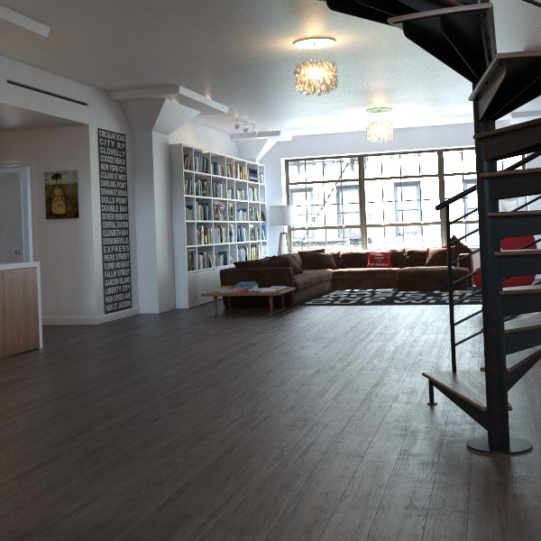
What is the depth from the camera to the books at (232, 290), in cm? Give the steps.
Opposite edges: (219, 290), (248, 290)
Actual size across the line of sight ~ 40.4 cm
Apparent size = 248 - 219 = 29 px
Focal length ~ 800 px
Distance from the camera = focal length * actual size / apparent size = 800 * 40.4 / 29 = 1114.5 cm
